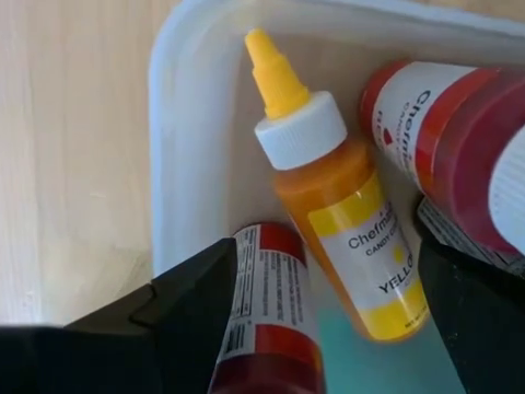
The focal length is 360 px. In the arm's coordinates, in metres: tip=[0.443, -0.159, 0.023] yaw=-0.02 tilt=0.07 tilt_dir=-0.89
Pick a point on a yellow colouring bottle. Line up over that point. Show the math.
Yellow colouring bottle: at (349, 223)
Where the gripper would land: (332, 254)
Offset right in the picture ≈ 0.004 m
Offset up in the picture ≈ 0.011 m
Picture right, in the arm's axes = (cos(yaw), sin(yaw)) = (cos(-0.02), sin(-0.02)) = (1.000, -0.020)
Picture up, in the arm's axes = (-sin(yaw), cos(yaw)) = (0.020, 1.000)
Move = offset right × picture right + offset up × picture up = 0.004 × (1.000, -0.020) + 0.011 × (0.020, 1.000) = (0.004, 0.011) m
Goal = tip + move = (0.443, -0.159) + (0.004, 0.011) = (0.447, -0.148) m
Distance to move = √(0.004² + 0.011²) = 0.012 m
Already lined up (within 0.02 m)? 0.012 < 0.02, so yes
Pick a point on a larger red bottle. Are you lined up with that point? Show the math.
Larger red bottle: at (475, 109)
Where the gripper would land: (332, 254)
Offset right in the picture ≈ 0.021 m
Offset up in the picture ≈ 0.048 m
Picture right, in the arm's axes = (cos(yaw), sin(yaw)) = (cos(-0.02), sin(-0.02)) = (1.000, -0.020)
Picture up, in the arm's axes = (-sin(yaw), cos(yaw)) = (0.020, 1.000)
Move = offset right × picture right + offset up × picture up = 0.021 × (1.000, -0.020) + 0.048 × (0.020, 1.000) = (0.022, 0.048) m
Goal = tip + move = (0.443, -0.159) + (0.022, 0.048) = (0.465, -0.111) m
Distance to move = √(0.022² + 0.048²) = 0.053 m
Lined up (within 0.02 m)? 0.053 ≥ 0.02, so no
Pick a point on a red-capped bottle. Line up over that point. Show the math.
Red-capped bottle: at (267, 296)
Where the gripper would land: (332, 254)
Offset right in the picture ≈ -0.021 m
Offset up in the picture ≈ -0.009 m
Picture right, in the arm's axes = (cos(yaw), sin(yaw)) = (cos(-0.02), sin(-0.02)) = (1.000, -0.020)
Picture up, in the arm's axes = (-sin(yaw), cos(yaw)) = (0.020, 1.000)
Move = offset right × picture right + offset up × picture up = -0.021 × (1.000, -0.020) + (-0.009) × (0.020, 1.000) = (-0.021, -0.009) m
Goal = tip + move = (0.443, -0.159) + (-0.021, -0.009) = (0.422, -0.168) m
Distance to move = √((-0.021)² + (-0.009)²) = 0.023 m
Already lined up (within 0.02 m)? 0.023 ≥ 0.02, so no
